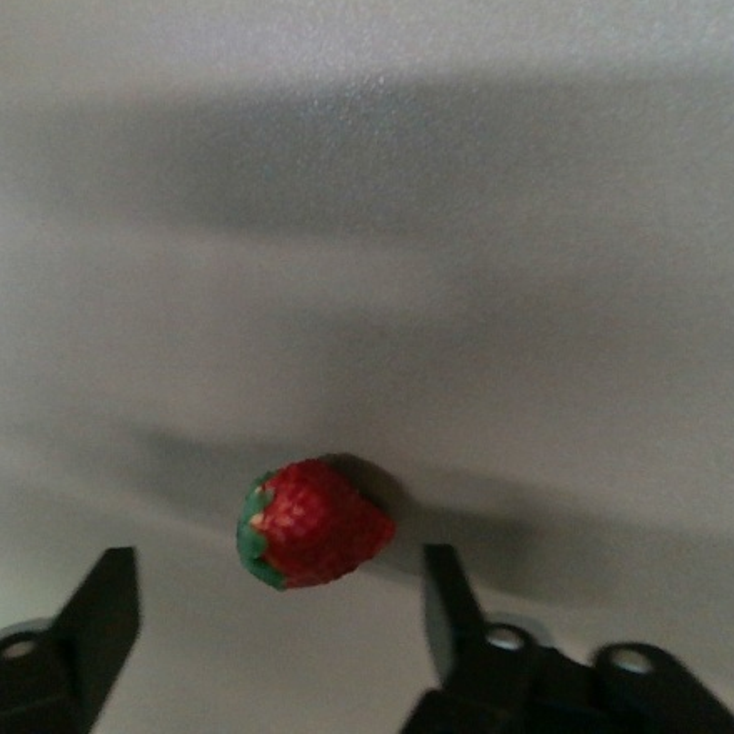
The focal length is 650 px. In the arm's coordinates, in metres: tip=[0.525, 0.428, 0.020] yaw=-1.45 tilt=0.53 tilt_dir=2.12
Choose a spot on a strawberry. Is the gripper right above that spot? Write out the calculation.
Strawberry: pixel (309, 522)
Spot straight below the gripper: (280, 571)
Error right in the picture ≈ 0.012 m
Error up in the picture ≈ 0.023 m
Picture right, in the arm's axes = (cos(yaw), sin(yaw)) = (cos(-1.45), sin(-1.45)) = (0.121, -0.993)
Picture up, in the arm's axes = (-sin(yaw), cos(yaw)) = (0.993, 0.121)
Move = error right × picture right + error up × picture up = 0.012 × (0.121, -0.993) + 0.023 × (0.993, 0.121) = (0.024, -0.009) m
Target = tip + move = (0.525, 0.428) + (0.024, -0.009) = (0.549, 0.419) m
Distance to move = √(0.024² + (-0.009)²) = 0.026 m
Lined up (within 0.02 m)? 0.026 ≥ 0.02, so no
